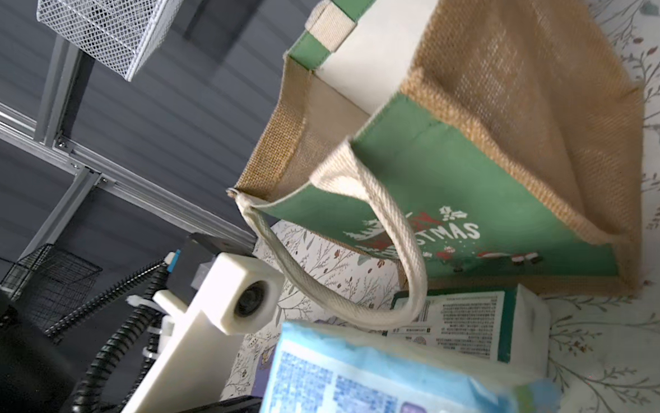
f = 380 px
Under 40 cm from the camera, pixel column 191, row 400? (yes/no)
yes
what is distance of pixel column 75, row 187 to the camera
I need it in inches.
34.4 in
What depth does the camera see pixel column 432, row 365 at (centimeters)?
10.9 cm
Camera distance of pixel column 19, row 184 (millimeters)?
837 mm
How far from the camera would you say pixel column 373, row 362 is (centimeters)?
12.1 cm
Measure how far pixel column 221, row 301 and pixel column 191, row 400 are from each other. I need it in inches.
2.5 in
